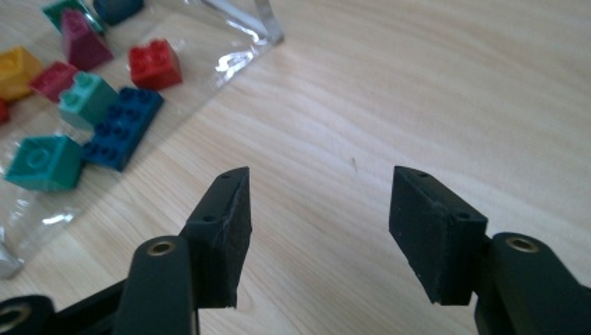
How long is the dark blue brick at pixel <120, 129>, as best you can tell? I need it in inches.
2.5 in
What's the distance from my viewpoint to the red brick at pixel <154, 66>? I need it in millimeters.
221 mm
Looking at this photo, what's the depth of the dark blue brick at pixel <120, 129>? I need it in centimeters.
20.9 cm
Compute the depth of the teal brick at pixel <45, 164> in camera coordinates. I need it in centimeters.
19.9 cm
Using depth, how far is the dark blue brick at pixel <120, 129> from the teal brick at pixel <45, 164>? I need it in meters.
0.051 m
